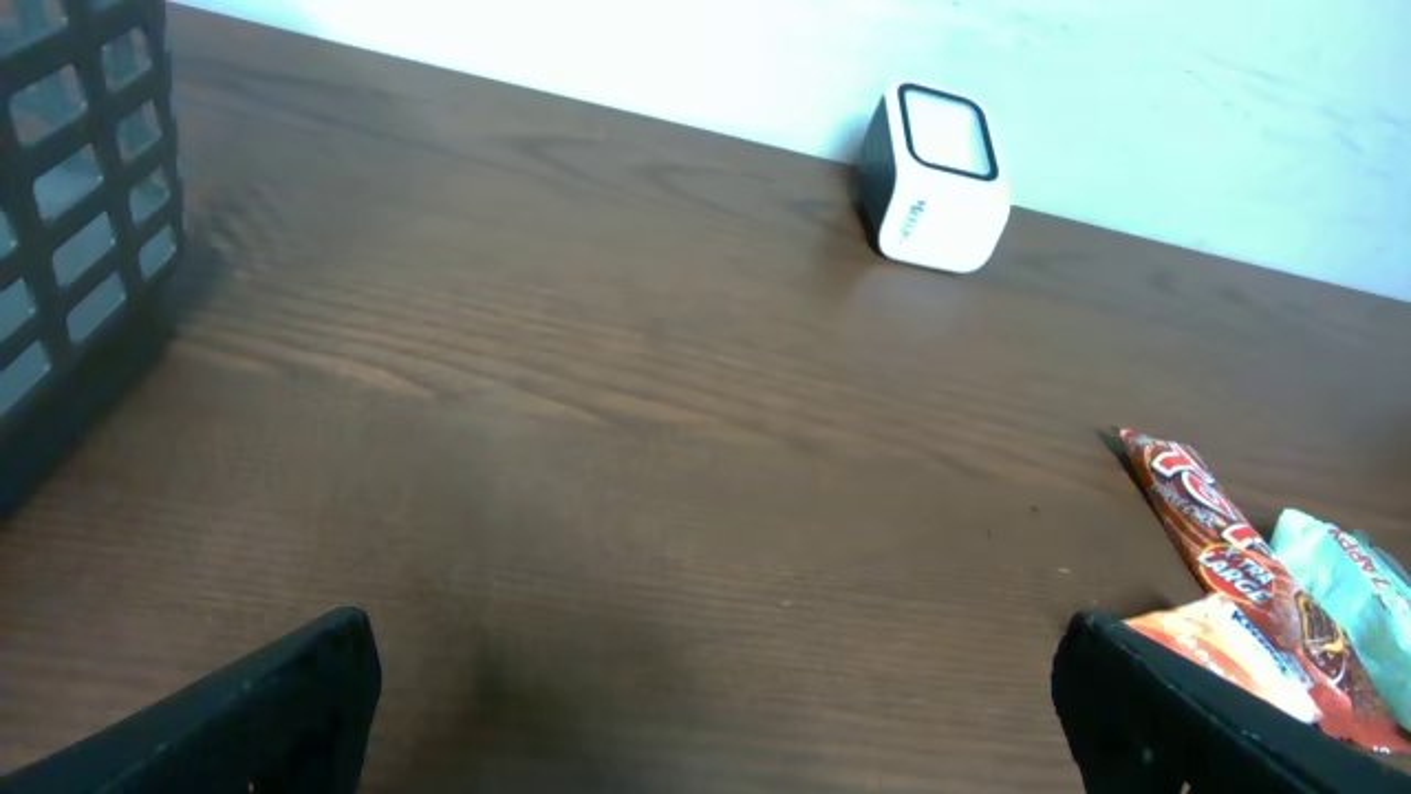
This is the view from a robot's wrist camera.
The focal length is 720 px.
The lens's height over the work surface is 230 millimetres.
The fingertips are 143 millimetres off the work surface.
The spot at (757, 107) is 26 millimetres above the work surface.
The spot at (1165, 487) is 18 millimetres above the work surface.
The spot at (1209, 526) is 21 millimetres above the work surface.
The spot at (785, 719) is 0 millimetres above the work surface.
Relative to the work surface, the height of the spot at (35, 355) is 56 millimetres.
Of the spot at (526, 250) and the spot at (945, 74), the spot at (945, 74) is higher.
